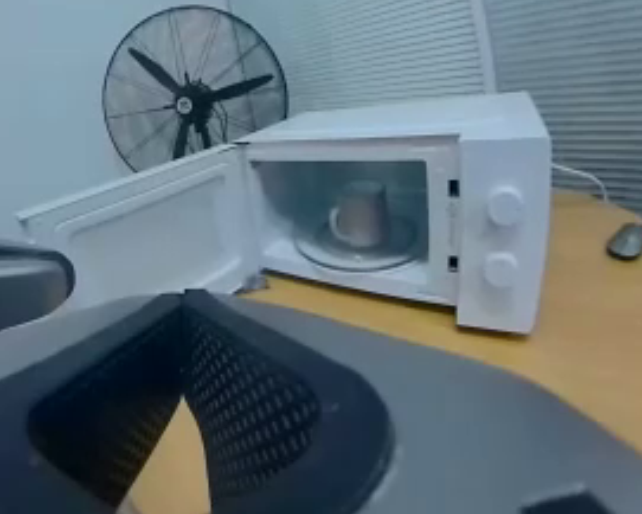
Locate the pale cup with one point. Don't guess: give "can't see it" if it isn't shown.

(361, 214)

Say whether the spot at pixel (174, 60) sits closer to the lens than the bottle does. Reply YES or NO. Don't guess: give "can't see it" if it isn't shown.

can't see it

